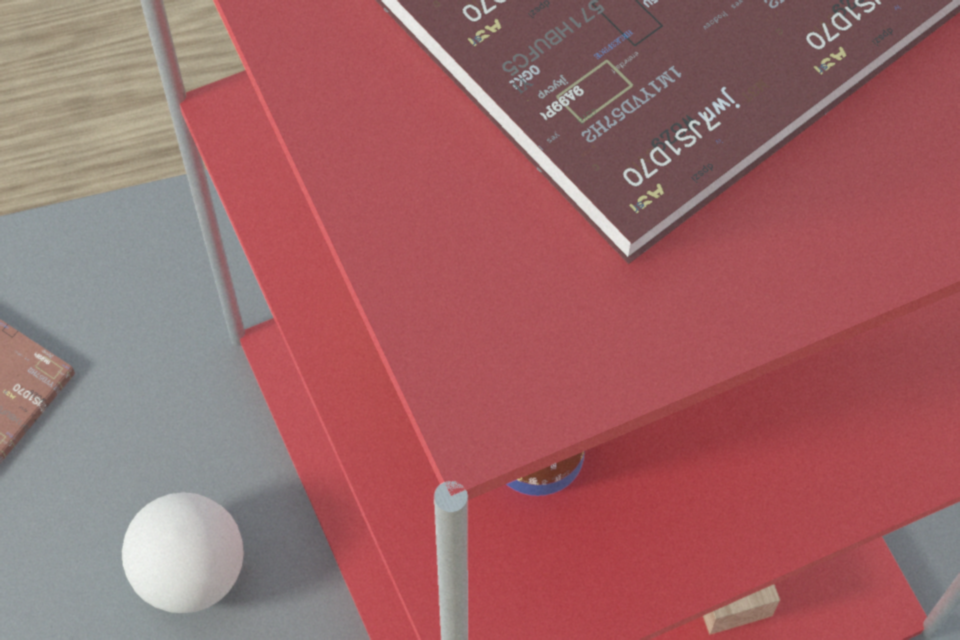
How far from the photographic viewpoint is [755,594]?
1.175 metres

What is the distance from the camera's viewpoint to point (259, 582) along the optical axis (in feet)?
4.011

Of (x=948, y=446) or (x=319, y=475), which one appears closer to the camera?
(x=948, y=446)

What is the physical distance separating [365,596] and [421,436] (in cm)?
59.4

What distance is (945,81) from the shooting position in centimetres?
68.4

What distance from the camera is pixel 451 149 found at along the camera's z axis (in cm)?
67.2

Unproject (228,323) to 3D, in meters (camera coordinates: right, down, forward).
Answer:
(-0.158, 0.002, 1.259)

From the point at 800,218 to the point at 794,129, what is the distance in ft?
0.109

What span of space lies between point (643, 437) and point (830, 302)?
0.301 meters

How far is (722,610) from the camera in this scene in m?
1.171

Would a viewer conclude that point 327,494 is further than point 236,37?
Yes

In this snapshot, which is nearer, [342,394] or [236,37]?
[236,37]

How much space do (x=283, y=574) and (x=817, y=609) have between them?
32.5 centimetres

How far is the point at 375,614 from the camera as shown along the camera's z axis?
3.949ft

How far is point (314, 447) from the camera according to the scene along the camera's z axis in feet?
4.097

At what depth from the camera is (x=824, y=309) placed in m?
0.647

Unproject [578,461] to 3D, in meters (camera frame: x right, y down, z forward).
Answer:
(0.045, 0.065, 0.914)
